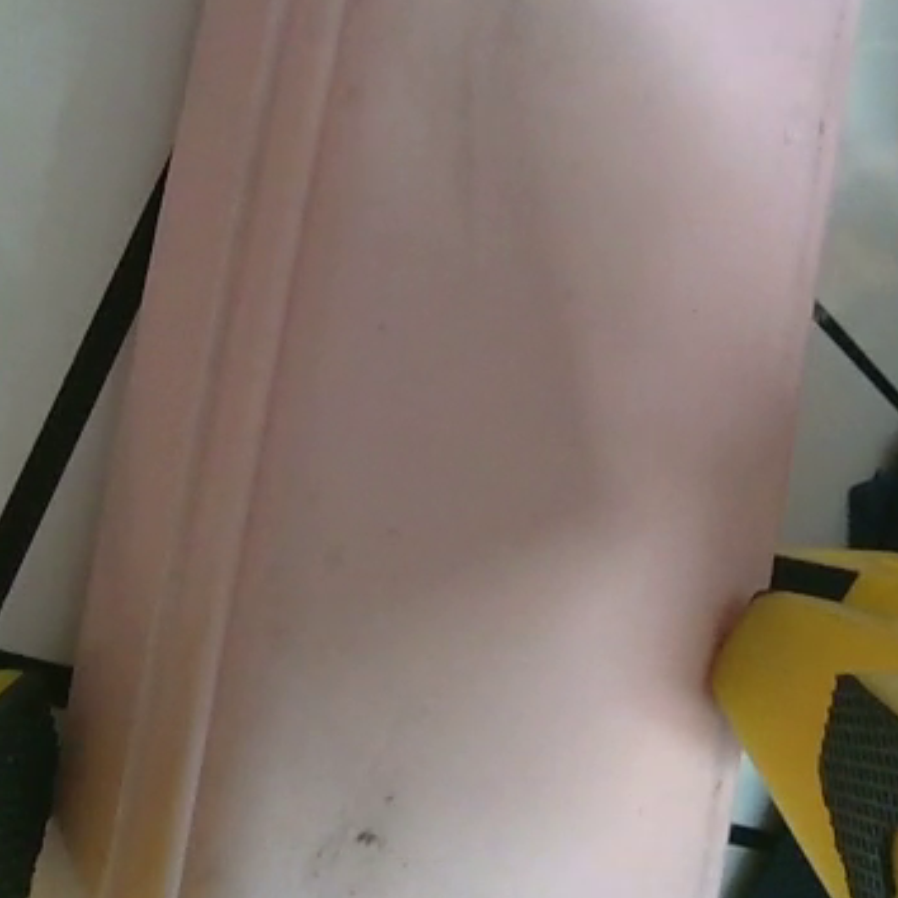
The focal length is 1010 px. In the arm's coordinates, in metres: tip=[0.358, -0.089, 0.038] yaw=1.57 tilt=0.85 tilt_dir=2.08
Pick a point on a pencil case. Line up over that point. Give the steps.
Pencil case: pixel (480, 325)
Where the gripper would land: (430, 717)
Gap right in the image ≈ 0.007 m
Gap up in the image ≈ 0.036 m
Image right, in the arm's axes = (cos(yaw), sin(yaw)) = (cos(1.57), sin(1.57)) = (0.001, 1.000)
Image up, in the arm's axes = (-sin(yaw), cos(yaw)) = (-1.000, 0.001)
Move = gap right · image right + gap up · image up = 0.007 · (0.001, 1.000) + 0.036 · (-1.000, 0.001) = (-0.036, 0.007) m
New position = tip + move = (0.358, -0.089) + (-0.036, 0.007) = (0.322, -0.082) m
Length of the move = √((-0.036)² + 0.007²) = 0.037 m
Lined up before moving (within 0.02 m)? 0.037 ≥ 0.02, so no
